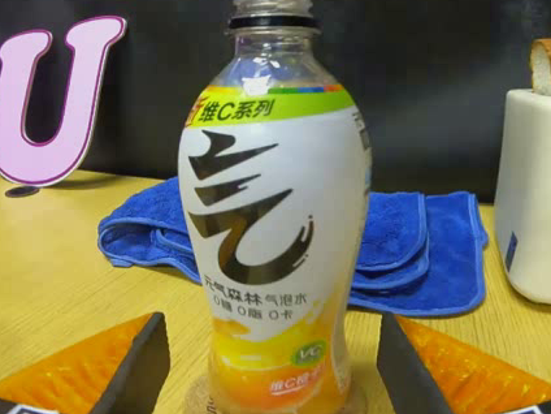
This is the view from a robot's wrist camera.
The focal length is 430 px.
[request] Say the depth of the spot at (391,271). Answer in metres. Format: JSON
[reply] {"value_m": 0.313}
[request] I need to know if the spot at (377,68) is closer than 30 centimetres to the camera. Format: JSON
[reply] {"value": false}
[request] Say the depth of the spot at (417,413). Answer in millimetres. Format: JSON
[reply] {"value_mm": 101}
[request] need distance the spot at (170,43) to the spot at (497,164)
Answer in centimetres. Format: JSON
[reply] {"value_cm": 46.3}
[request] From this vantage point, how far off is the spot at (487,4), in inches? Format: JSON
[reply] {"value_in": 14.6}
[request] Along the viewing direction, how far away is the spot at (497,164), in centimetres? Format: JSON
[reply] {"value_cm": 44.8}
